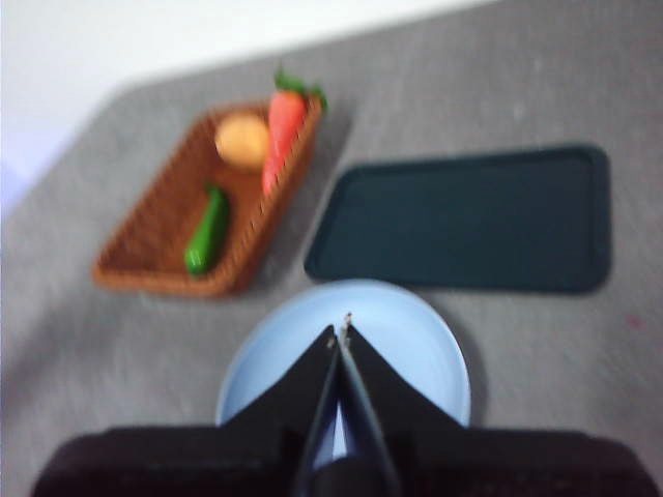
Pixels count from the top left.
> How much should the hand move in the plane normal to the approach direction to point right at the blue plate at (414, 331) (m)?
right 0.061 m; down 0.131 m
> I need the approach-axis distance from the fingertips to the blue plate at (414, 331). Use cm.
22.7 cm
